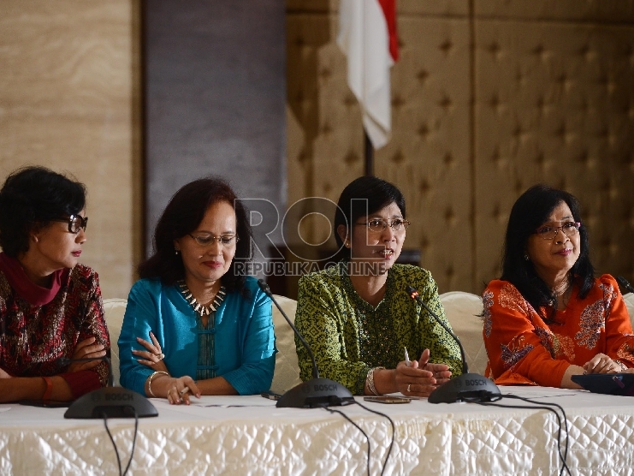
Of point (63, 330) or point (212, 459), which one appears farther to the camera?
point (63, 330)

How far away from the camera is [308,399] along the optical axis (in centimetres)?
337

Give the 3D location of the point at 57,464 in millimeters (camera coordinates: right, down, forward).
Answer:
(-445, 388, 2840)

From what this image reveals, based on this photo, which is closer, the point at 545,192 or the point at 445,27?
the point at 545,192

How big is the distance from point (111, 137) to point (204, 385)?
3.93 meters

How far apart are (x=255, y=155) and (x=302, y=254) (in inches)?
36.3

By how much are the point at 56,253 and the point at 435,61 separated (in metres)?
5.75

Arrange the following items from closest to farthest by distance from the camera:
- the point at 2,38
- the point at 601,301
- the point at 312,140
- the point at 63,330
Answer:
1. the point at 63,330
2. the point at 601,301
3. the point at 2,38
4. the point at 312,140

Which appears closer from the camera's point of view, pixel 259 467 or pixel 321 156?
pixel 259 467

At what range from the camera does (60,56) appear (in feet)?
25.9

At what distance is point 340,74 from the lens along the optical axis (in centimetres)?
924

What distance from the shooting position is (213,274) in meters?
4.40

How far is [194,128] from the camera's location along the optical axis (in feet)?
26.3

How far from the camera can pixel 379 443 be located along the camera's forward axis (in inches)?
122

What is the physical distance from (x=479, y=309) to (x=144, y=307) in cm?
181

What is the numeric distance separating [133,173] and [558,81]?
120 inches

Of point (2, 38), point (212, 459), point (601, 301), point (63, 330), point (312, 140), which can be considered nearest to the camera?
point (212, 459)

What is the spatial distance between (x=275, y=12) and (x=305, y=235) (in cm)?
148

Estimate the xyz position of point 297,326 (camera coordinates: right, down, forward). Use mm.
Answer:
(-55, 249, 4652)

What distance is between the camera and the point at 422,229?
9.61 metres

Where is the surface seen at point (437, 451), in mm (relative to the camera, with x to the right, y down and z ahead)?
(231, 409, 3179)

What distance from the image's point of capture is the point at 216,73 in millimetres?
8092

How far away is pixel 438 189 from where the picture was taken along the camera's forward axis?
31.7 feet
